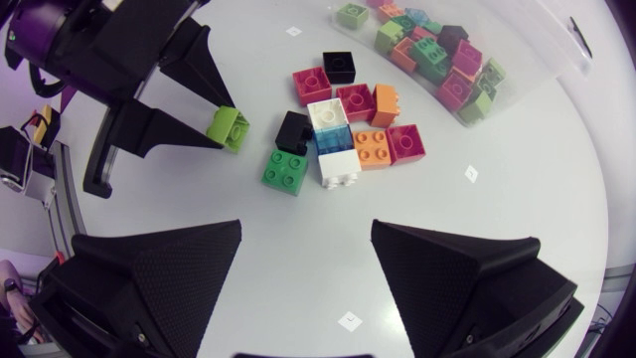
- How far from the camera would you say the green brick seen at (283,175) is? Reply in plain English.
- About 18.9 centimetres from the camera.
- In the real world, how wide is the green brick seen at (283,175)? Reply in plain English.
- That'd be about 3.3 centimetres.
